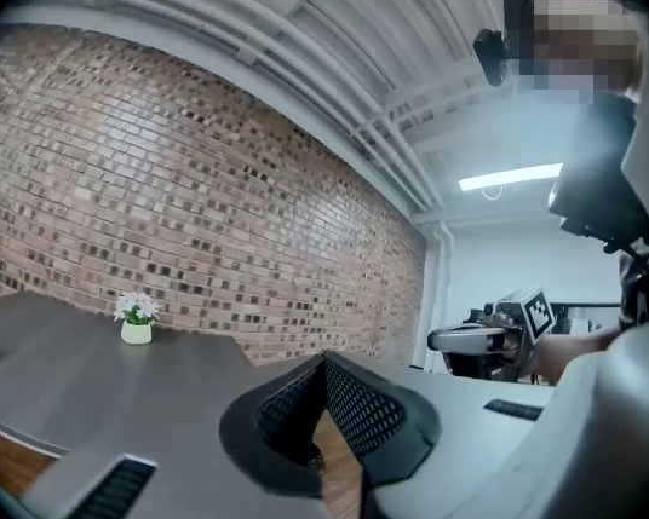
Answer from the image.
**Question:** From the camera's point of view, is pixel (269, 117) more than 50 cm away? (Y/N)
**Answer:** Y

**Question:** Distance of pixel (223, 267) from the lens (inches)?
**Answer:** Looks like 38.2 in.

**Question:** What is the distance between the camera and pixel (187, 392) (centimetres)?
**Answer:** 38.4 cm, roughly.

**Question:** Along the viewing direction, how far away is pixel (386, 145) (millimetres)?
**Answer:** Pixel (386, 145) sits about 1506 mm away.

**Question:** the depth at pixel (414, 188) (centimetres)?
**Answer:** Pixel (414, 188) sits about 218.7 cm away.

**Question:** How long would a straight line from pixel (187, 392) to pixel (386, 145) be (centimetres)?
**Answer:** About 208.7 cm apart.

